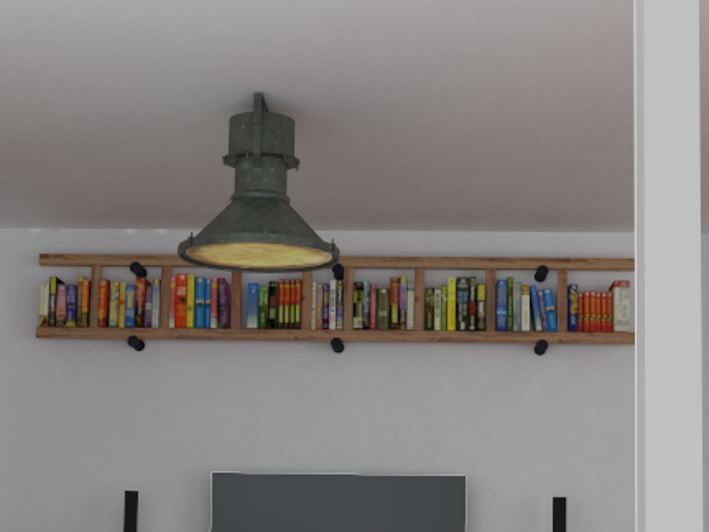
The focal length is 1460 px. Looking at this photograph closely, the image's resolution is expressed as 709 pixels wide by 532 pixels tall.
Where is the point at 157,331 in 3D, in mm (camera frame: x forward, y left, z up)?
(7204, 973, -327)

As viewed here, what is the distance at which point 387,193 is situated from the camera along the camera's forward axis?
21.7 ft

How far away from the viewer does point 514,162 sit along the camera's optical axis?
6.05m

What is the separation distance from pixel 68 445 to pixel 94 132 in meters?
2.12

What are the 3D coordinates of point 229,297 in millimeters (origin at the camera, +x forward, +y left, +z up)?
(7316, 625, -159)

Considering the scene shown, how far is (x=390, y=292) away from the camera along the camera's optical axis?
718 cm

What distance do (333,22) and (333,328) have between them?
112 inches

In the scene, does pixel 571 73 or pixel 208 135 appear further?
pixel 208 135

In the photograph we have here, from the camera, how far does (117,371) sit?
733 cm

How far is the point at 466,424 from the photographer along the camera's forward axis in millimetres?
7194

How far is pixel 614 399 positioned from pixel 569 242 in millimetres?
815

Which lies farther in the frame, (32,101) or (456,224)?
(456,224)

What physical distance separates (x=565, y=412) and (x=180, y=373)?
1.93 m

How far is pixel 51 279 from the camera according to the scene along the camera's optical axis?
285 inches

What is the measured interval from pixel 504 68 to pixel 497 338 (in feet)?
8.01

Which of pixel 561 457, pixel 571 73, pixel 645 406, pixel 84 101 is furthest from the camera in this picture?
pixel 561 457

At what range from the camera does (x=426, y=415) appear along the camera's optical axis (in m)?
7.21

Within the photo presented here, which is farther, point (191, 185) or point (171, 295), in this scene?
point (171, 295)

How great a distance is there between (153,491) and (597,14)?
378 cm

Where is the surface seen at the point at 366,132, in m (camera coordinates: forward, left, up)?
(5.67, -0.04, 0.51)

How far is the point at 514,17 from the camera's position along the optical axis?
14.6 ft

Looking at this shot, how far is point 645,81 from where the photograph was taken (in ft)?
7.63

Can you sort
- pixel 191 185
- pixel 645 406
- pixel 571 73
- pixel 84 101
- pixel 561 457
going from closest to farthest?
1. pixel 645 406
2. pixel 571 73
3. pixel 84 101
4. pixel 191 185
5. pixel 561 457
